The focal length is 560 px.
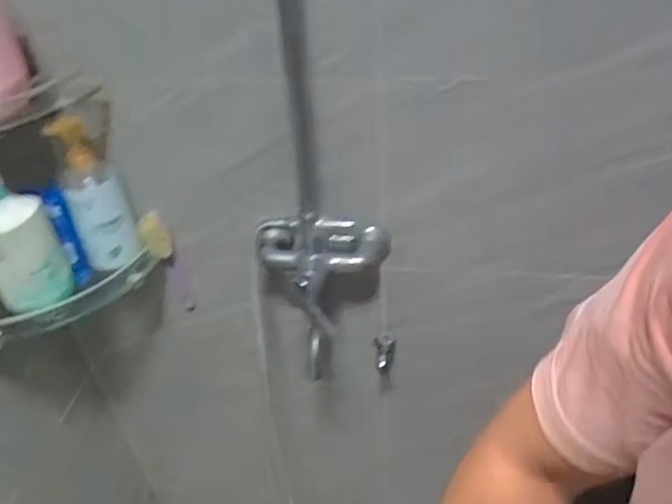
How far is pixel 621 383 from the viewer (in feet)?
1.017

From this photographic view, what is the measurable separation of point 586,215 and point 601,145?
0.333 ft

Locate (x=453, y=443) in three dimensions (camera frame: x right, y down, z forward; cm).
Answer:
(26.9, 44.0, 128.0)

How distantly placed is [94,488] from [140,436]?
165 millimetres

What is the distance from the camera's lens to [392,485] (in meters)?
1.376

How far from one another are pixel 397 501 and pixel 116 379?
75.7 cm

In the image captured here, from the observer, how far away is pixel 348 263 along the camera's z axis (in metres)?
0.819

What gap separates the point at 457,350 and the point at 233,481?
0.696 m

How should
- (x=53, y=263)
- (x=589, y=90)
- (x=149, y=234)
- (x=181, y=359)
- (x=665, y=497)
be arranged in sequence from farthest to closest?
(x=181, y=359), (x=149, y=234), (x=53, y=263), (x=589, y=90), (x=665, y=497)

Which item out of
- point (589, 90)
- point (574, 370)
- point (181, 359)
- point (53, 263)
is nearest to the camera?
point (574, 370)

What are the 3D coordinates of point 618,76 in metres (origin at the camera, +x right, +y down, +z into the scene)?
(0.347, -0.216, 0.685)

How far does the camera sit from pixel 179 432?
1263 mm

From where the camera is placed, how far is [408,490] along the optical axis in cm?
139.4

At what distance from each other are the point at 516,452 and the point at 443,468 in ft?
3.307

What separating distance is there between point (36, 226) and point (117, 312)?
332 mm

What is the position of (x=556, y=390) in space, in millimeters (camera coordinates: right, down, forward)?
(142, 89, 358)

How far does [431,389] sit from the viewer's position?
44.69 inches

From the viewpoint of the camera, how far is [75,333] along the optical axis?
1.077 metres

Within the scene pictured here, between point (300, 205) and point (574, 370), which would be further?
point (300, 205)

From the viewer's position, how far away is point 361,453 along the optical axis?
129.9 centimetres

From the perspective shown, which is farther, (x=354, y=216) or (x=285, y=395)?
(x=285, y=395)

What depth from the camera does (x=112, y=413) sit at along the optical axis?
1.224 metres

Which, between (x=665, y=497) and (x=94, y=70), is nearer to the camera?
(x=665, y=497)
